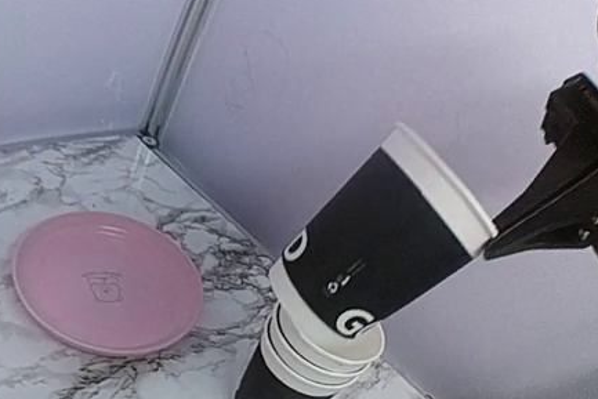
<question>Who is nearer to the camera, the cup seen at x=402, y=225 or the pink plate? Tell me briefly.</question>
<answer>The cup, it seems.</answer>
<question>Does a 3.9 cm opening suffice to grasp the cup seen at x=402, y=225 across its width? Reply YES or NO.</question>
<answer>NO</answer>
